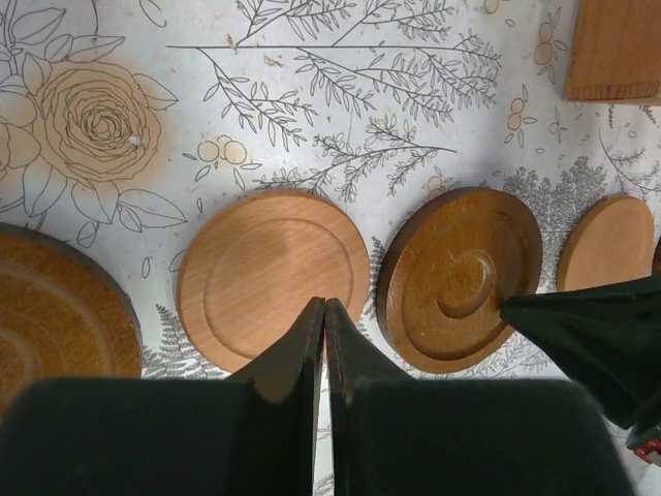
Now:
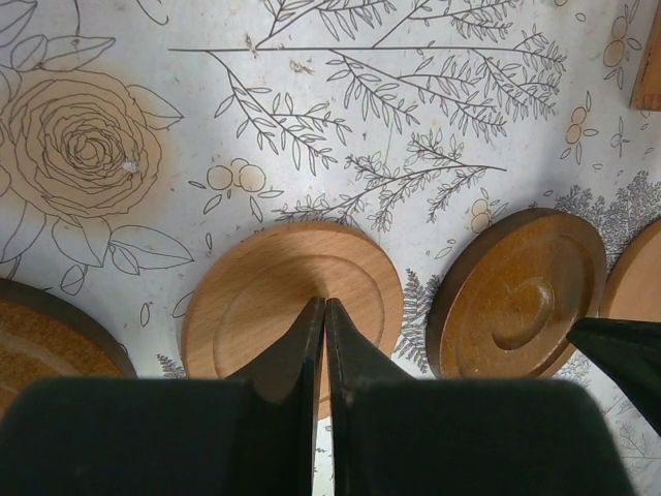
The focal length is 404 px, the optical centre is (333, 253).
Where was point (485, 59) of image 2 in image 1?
[429, 56]
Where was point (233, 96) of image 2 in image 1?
[219, 84]
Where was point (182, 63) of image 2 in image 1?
[177, 57]
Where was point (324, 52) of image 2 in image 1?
[292, 49]
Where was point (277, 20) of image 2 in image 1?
[253, 23]
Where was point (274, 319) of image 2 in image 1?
[256, 274]
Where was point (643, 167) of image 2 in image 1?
[583, 153]
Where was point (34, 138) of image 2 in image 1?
[60, 115]
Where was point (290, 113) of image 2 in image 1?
[266, 98]
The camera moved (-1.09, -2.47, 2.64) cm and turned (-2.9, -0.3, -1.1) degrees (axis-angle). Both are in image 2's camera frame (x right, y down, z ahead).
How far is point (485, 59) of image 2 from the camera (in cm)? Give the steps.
In image 1: (429, 56)
Lens distortion: small
Corrected for the turn = (429, 56) rotated by (2.9, 0.3, 1.1) degrees = (438, 32)
Disparity in x = 438 - 485 = -47 px
Pixels from centre = 438 - 333 = 105 px
Depth = (focal length * move right - pixels from centre * move ahead) / disparity = (404 * (-1.09) - 105 * 2.64) / (-47) = (-440.36 - 277.2) / (-47) = -717.56 / (-47) = 15.3 cm
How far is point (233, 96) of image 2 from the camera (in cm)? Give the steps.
In image 1: (219, 84)
Lens distortion: small
Corrected for the turn = (219, 84) rotated by (2.9, 0.3, 1.1) degrees = (222, 57)
Disparity in y = 57 - 96 = -39 px
Pixels from centre = 57 - 253 = -196 px
Depth = (focal length * move down - pixels from centre * move ahead) / disparity = (404 * (-2.47) - (-196) * 2.64) / (-39) = (-997.88 - (-517.44)) / (-39) = -480.44 / (-39) = 12.3 cm
